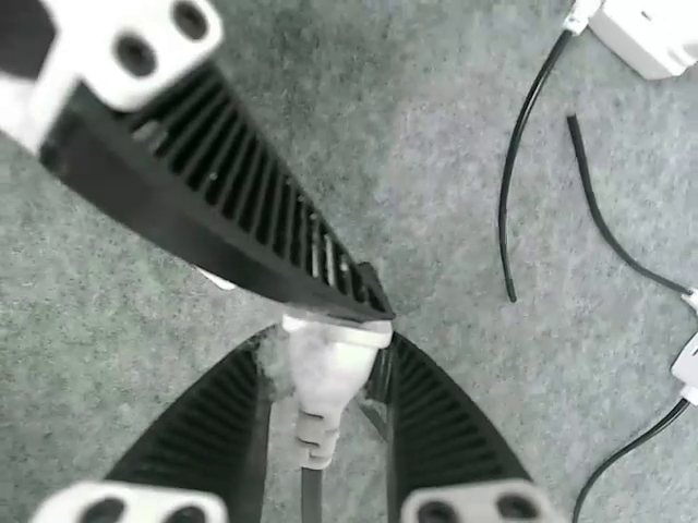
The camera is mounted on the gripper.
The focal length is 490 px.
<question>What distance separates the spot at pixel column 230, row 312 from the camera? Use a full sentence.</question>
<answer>In this image, the depth of the spot at pixel column 230, row 312 is roughly 8.5 in.</answer>
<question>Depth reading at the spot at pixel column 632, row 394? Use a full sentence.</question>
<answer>The spot at pixel column 632, row 394 is at a depth of 11.6 in.</answer>
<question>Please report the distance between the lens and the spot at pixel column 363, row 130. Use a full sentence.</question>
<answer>By my estimate, the spot at pixel column 363, row 130 is 8.1 in from the camera.</answer>
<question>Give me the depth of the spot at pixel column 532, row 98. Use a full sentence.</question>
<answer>The range from the camera to the spot at pixel column 532, row 98 is 8.0 in.</answer>
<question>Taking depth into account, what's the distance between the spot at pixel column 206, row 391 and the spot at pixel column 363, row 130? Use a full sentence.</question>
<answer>Measured point to point, the spot at pixel column 206, row 391 and the spot at pixel column 363, row 130 are 5.5 in apart.</answer>
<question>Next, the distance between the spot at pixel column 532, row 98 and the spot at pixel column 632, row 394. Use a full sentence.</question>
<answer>The spot at pixel column 532, row 98 and the spot at pixel column 632, row 394 are 7.7 in apart.</answer>
